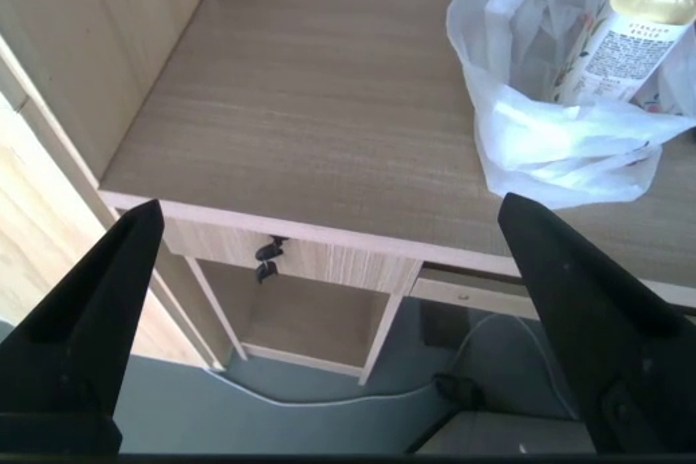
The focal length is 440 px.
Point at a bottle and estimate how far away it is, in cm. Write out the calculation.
Position in the image: (647, 12)
Endpoints: (595, 12), (659, 63)
Apparent span = √((659 - 595)² + (63 - 12)²) = 82 px
Real span ≈ 6.5 cm
Depth = focal length × real span / apparent span = 440 × 6.5 / 82 = 34.9 cm
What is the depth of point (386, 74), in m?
0.475
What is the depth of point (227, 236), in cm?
45.9
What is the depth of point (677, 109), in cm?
35.4
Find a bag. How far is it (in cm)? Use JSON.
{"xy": [573, 156], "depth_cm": 33.9}
